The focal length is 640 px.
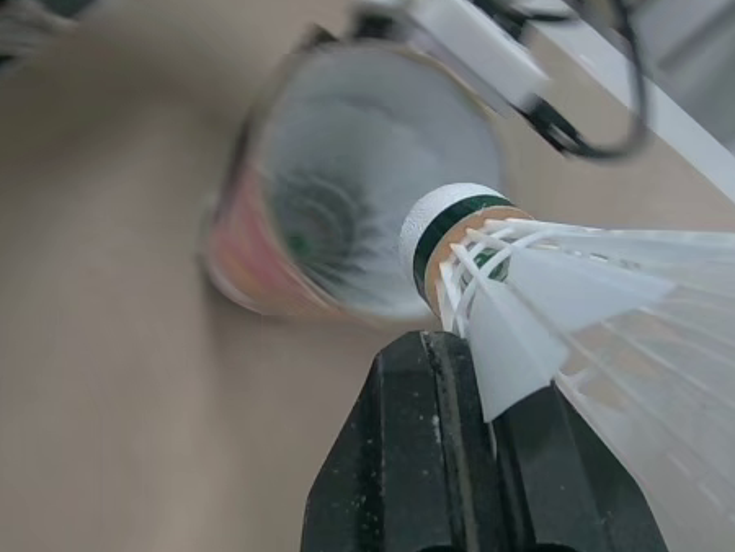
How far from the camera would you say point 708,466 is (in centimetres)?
9.0

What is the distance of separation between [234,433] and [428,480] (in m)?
0.20

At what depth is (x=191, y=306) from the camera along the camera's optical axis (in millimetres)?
269

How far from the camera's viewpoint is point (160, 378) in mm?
247

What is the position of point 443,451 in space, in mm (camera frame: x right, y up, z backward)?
(8, -18, -64)

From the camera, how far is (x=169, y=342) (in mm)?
256

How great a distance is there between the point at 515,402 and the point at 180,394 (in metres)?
0.20

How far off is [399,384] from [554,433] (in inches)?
0.69

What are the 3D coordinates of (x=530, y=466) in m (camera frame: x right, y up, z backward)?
(0.016, -0.019, -0.062)

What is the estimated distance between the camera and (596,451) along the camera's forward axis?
6.5 cm

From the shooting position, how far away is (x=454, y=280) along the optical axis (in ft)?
0.31

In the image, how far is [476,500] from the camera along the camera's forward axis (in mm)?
60

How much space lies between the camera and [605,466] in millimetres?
64

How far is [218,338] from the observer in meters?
0.27

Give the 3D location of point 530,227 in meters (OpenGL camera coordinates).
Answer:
(0.025, 0.007, -0.098)
